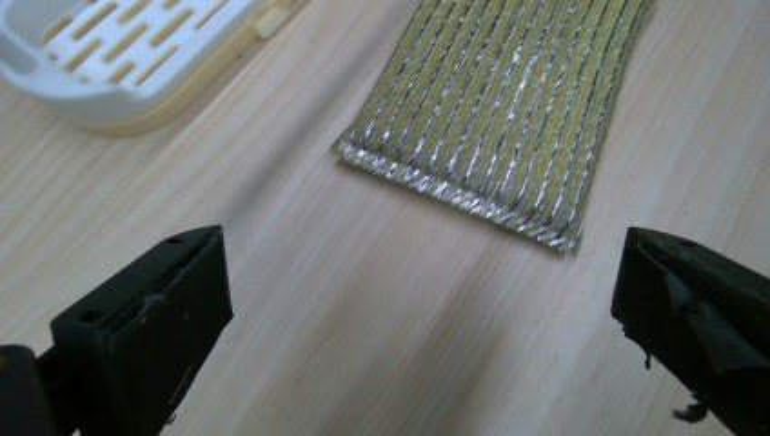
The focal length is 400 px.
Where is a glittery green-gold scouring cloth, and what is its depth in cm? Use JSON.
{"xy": [480, 126], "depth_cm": 15.7}
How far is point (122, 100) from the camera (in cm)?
13.9
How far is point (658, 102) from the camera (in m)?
0.160
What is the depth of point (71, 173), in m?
0.152
